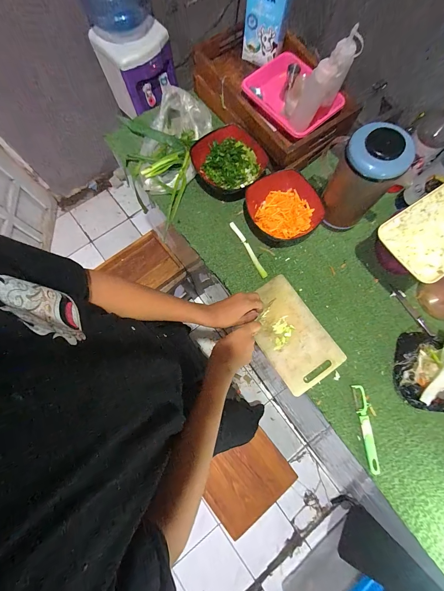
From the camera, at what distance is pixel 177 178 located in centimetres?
69.2

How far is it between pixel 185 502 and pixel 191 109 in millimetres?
872

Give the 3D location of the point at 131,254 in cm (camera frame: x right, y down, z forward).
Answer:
(-44.7, -20.2, 126.4)

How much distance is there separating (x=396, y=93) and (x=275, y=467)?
144.6cm

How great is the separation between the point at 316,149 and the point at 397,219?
0.303m

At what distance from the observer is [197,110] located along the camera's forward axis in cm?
72.4

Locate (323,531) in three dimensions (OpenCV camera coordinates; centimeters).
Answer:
(53.6, 124.6, 135.1)

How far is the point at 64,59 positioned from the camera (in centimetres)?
122.5

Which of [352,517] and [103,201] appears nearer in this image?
[352,517]

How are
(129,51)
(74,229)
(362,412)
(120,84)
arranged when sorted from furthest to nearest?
(74,229)
(120,84)
(129,51)
(362,412)

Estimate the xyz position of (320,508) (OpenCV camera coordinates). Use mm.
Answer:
(532, 1156, 1387)

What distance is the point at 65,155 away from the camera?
1665 millimetres

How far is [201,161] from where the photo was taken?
690mm

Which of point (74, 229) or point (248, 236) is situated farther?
point (74, 229)

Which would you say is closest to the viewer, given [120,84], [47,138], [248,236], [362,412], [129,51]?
[362,412]

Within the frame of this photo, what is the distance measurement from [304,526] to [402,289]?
146.8cm

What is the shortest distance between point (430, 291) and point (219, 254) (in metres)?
0.506

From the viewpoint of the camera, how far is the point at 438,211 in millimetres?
504

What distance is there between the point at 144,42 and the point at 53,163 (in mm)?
951

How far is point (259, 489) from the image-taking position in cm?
119.0

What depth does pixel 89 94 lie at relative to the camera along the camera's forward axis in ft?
4.537

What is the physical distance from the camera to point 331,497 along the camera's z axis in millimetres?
1387

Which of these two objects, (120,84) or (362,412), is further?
(120,84)
